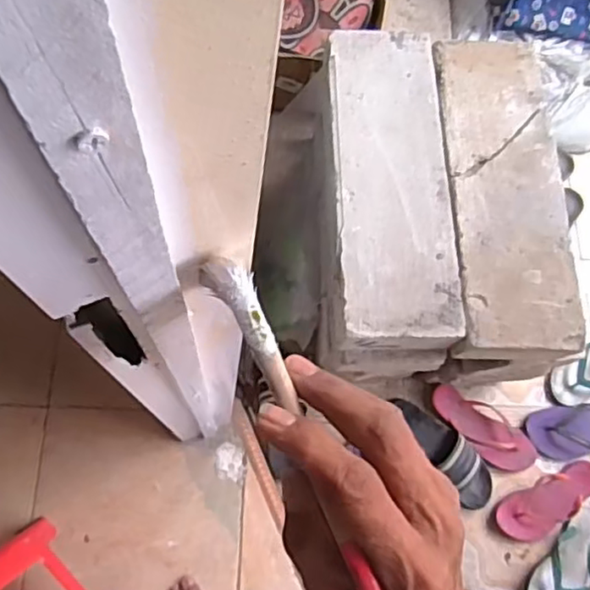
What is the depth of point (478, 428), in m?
1.305
